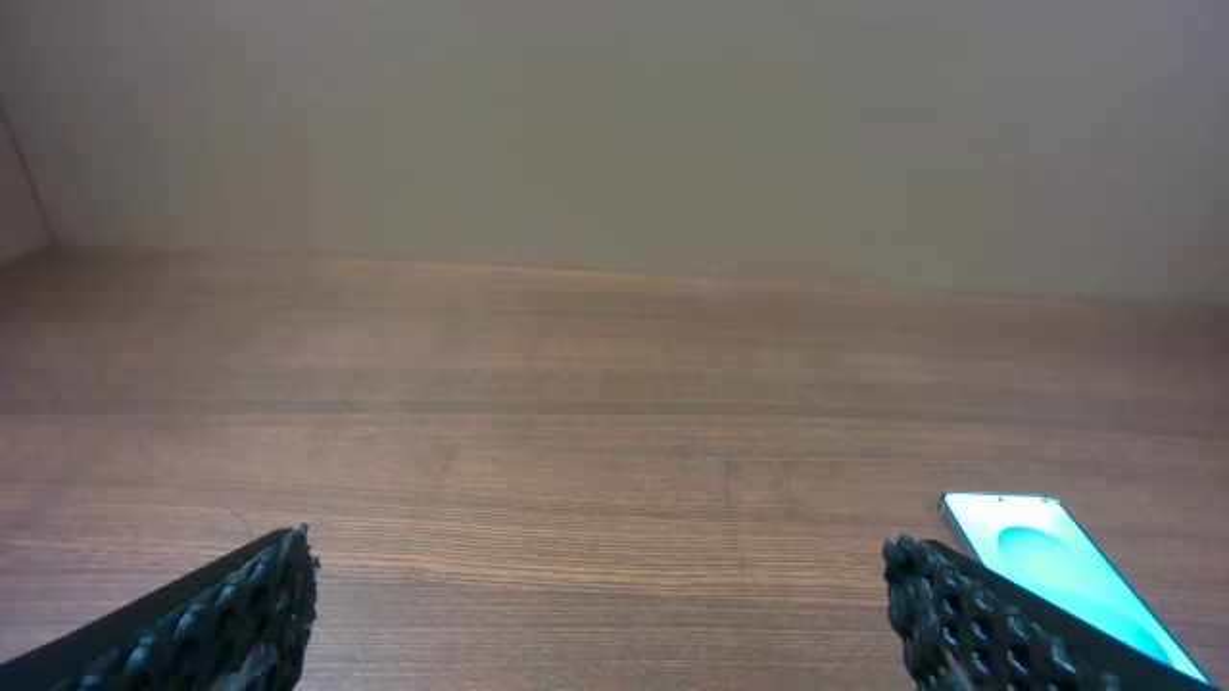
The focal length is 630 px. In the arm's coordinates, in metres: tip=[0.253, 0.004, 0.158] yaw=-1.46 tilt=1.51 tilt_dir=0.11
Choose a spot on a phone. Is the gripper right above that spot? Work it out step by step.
Phone: pixel (1018, 530)
Going straight down, the gripper lands: below the image
Offset right in the image ≈ 0.230 m
Offset up in the image ≈ 0.180 m
Image right, in the arm's axes = (cos(yaw), sin(yaw)) = (cos(-1.46), sin(-1.46)) = (0.111, -0.994)
Image up, in the arm's axes = (-sin(yaw), cos(yaw)) = (0.994, 0.111)
Move = offset right × image right + offset up × image up = 0.230 × (0.111, -0.994) + 0.180 × (0.994, 0.111) = (0.204, -0.209) m
New position = tip + move = (0.253, 0.004) + (0.204, -0.209) = (0.457, -0.205) m
Length of the move = √(0.204² + (-0.209)²) = 0.292 m
Lined up (within 0.02 m)? 0.292 ≥ 0.02, so no
